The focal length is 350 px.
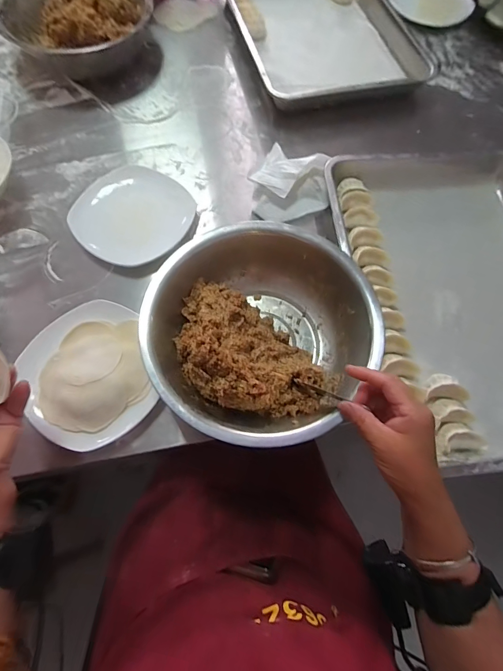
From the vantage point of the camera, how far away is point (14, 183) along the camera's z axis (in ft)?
1.910

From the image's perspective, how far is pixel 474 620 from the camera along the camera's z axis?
0.290 metres

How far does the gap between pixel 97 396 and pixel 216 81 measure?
2.145ft

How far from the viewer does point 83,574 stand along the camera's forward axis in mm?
654

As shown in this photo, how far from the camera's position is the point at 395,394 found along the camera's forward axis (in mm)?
322

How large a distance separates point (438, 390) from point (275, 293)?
0.251 m

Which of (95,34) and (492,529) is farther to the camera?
(492,529)

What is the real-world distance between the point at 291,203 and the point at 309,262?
0.503ft

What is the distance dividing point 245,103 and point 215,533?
0.731m

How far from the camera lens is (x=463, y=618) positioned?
291mm

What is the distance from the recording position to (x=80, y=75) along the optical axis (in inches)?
26.20

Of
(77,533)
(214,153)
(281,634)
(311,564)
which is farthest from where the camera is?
(77,533)

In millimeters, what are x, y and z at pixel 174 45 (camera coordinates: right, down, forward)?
(-163, -609, 736)

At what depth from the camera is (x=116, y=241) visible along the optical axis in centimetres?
53.8

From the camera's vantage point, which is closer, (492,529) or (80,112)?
(80,112)

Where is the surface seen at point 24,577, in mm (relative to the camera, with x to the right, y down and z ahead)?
(-200, 213, 309)

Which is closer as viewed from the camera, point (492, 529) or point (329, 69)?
point (329, 69)

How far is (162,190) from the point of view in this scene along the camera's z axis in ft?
1.815

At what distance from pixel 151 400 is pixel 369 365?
271 mm

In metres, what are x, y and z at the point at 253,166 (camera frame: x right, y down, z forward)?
(0.003, -0.298, 0.617)

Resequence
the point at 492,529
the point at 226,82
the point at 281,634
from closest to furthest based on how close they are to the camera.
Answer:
1. the point at 281,634
2. the point at 226,82
3. the point at 492,529

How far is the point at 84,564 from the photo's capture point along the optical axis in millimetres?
680

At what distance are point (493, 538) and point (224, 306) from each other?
1.124 meters
